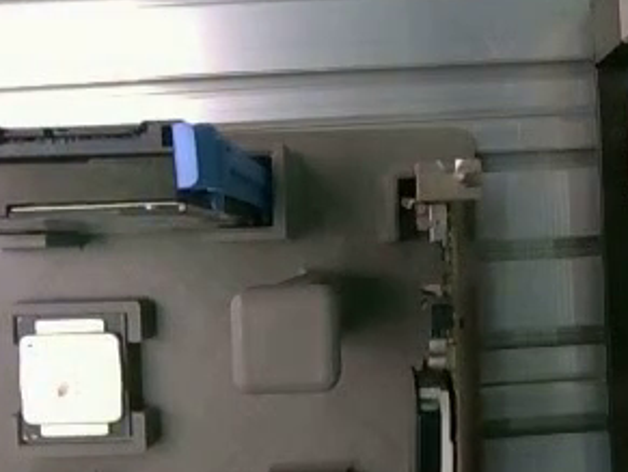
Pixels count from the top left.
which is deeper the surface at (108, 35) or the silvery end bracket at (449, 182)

The surface at (108, 35)

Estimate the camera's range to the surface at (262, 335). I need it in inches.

9.2in

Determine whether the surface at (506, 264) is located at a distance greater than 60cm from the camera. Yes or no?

No

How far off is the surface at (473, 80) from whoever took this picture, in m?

0.376m

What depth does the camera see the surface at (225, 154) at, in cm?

25.2cm

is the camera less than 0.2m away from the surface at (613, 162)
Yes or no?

No

